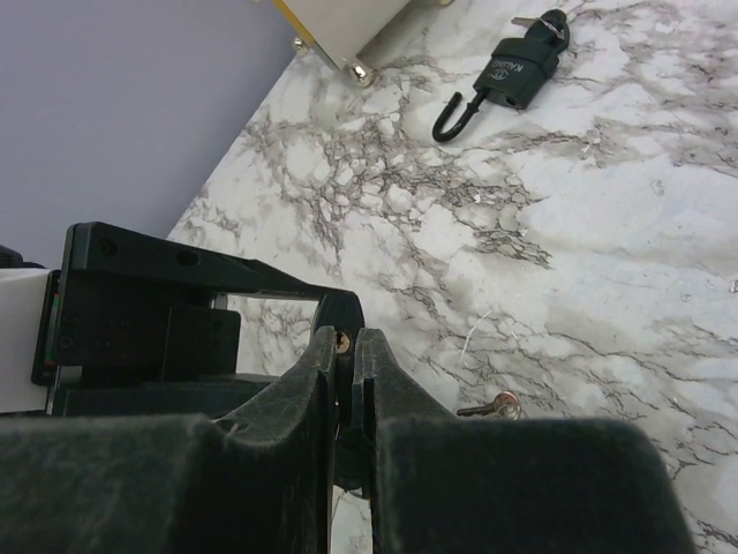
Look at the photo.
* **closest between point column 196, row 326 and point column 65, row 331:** Point column 65, row 331
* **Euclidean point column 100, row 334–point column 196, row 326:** 51 millimetres
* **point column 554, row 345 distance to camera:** 289 millimetres
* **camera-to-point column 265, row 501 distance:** 44 millimetres
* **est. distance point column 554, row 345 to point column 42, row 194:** 692 millimetres
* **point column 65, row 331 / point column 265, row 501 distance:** 184 millimetres
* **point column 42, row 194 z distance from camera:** 631 millimetres
